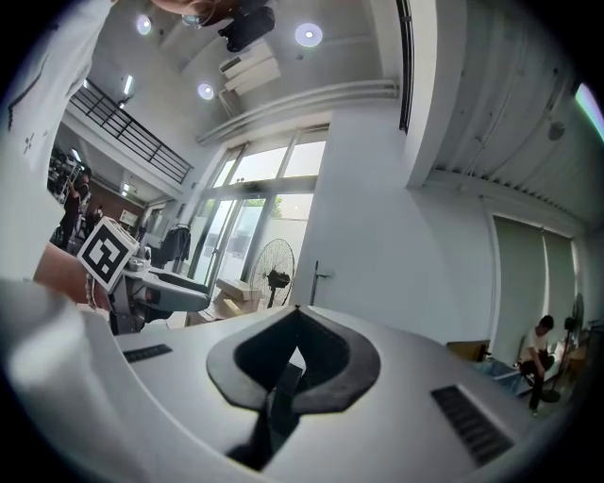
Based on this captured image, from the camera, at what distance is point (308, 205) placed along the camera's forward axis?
2361 mm

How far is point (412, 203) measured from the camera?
1371mm

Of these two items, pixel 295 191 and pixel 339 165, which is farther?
pixel 295 191

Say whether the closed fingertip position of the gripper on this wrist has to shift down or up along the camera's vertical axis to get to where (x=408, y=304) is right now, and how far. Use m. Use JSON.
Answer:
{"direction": "down", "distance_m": 0.596}

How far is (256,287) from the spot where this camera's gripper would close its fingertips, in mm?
2151

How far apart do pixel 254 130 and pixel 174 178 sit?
3.488 metres

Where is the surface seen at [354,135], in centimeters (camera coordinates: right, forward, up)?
(94.0, 206.0, 174.1)

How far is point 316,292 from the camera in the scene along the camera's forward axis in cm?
146.7

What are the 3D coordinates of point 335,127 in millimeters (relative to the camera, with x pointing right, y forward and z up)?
(687, 2303, 2089)

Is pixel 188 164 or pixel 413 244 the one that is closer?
pixel 413 244

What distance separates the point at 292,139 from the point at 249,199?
1909 millimetres

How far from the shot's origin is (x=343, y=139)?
2.112 metres

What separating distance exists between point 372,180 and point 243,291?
2.112 meters

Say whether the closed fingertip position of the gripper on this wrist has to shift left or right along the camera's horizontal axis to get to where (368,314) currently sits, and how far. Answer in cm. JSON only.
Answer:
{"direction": "right", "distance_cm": 67.5}

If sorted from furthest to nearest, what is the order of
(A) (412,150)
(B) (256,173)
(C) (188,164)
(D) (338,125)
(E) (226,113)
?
1. (C) (188,164)
2. (E) (226,113)
3. (B) (256,173)
4. (D) (338,125)
5. (A) (412,150)

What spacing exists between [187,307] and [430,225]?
1.913m

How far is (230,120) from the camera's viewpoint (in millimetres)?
3627

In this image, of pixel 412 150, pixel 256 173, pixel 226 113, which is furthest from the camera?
pixel 226 113

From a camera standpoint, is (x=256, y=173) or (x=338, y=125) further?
(x=256, y=173)

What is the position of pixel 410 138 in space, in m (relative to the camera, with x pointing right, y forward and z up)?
(1.235, 1.164, 1.102)

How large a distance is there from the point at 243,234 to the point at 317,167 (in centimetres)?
193.8

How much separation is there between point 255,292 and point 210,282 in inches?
56.20

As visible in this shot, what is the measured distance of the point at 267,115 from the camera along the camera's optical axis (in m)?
3.329

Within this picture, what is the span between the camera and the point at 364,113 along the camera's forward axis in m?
2.191

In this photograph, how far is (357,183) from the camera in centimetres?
172.9

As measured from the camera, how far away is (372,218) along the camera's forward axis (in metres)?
1.509

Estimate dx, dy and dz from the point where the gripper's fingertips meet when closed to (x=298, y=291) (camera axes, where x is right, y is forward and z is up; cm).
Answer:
(-0.5, 143.4, -56.2)
